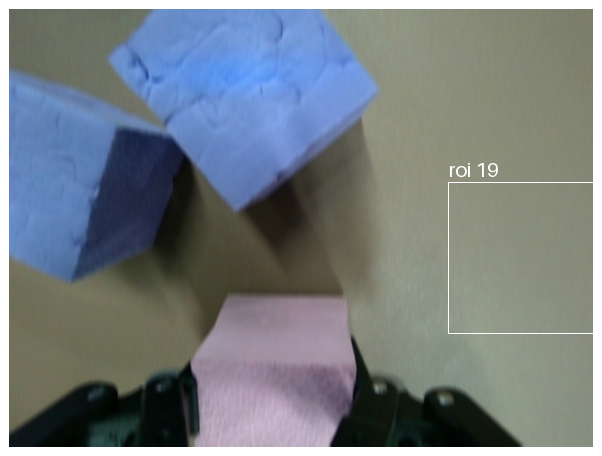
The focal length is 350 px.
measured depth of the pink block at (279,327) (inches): 5
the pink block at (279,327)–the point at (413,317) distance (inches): 3
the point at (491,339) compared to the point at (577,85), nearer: point at (577,85)
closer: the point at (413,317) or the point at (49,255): point at (49,255)
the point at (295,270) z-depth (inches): 7
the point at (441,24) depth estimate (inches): 6
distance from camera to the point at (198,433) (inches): 5
